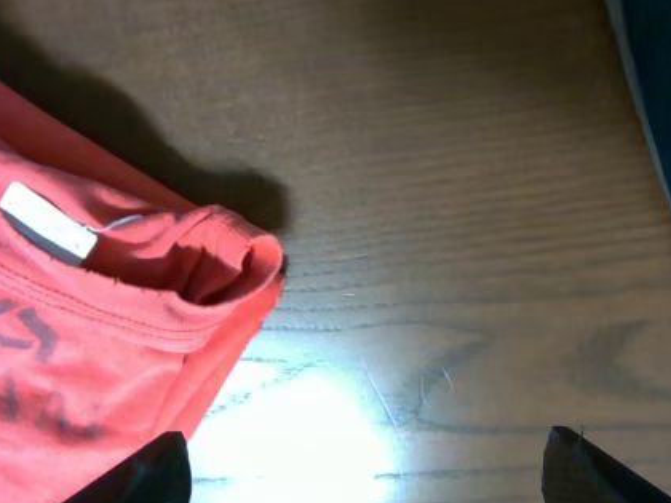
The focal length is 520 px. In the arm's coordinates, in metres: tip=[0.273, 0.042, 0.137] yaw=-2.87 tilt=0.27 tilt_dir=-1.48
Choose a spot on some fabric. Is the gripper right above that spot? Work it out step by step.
Fabric: pixel (39, 358)
Spot straight below the gripper: (347, 305)
Offset right in the picture ≈ -0.134 m
Offset up in the picture ≈ -0.019 m
Picture right, in the arm's axes = (cos(yaw), sin(yaw)) = (cos(-2.87), sin(-2.87)) = (-0.963, -0.268)
Picture up, in the arm's axes = (-sin(yaw), cos(yaw)) = (0.268, -0.963)
Move = offset right · picture right + offset up · picture up = -0.134 · (-0.963, -0.268) + (-0.019) · (0.268, -0.963) = (0.124, 0.054) m
Goal = tip + move = (0.273, 0.042) + (0.124, 0.054) = (0.397, 0.096) m
Distance to move = √(0.124² + 0.054²) = 0.135 m
Lined up (within 0.02 m)? 0.135 ≥ 0.02, so no
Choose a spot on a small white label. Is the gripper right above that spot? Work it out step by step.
Small white label: pixel (24, 205)
Spot straight below the gripper: (347, 305)
Offset right in the picture ≈ -0.116 m
Offset up in the picture ≈ 0.047 m
Picture right, in the arm's axes = (cos(yaw), sin(yaw)) = (cos(-2.87), sin(-2.87)) = (-0.963, -0.268)
Picture up, in the arm's axes = (-sin(yaw), cos(yaw)) = (0.268, -0.963)
Move = offset right · picture right + offset up · picture up = -0.116 · (-0.963, -0.268) + 0.047 · (0.268, -0.963) = (0.124, -0.014) m
Goal = tip + move = (0.273, 0.042) + (0.124, -0.014) = (0.397, 0.028) m
Distance to move = √(0.124² + (-0.014)²) = 0.125 m
Lined up (within 0.02 m)? 0.125 ≥ 0.02, so no
